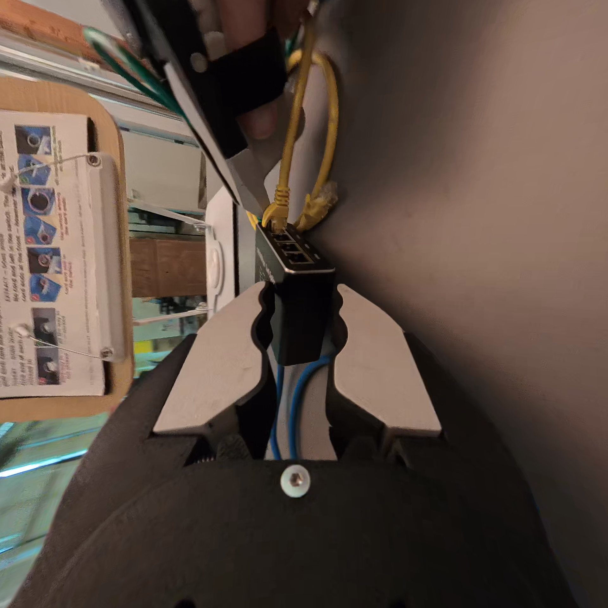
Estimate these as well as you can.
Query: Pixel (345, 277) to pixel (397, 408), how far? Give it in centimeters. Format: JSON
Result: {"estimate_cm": 10.0}
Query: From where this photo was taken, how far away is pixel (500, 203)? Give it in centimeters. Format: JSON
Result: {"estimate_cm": 8.8}
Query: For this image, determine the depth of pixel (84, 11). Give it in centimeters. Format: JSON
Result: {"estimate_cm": 311.3}
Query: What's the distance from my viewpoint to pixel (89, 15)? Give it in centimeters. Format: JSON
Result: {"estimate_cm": 314.7}
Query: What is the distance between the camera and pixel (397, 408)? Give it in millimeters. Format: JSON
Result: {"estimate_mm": 67}
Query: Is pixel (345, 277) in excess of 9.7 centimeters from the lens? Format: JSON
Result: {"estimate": true}
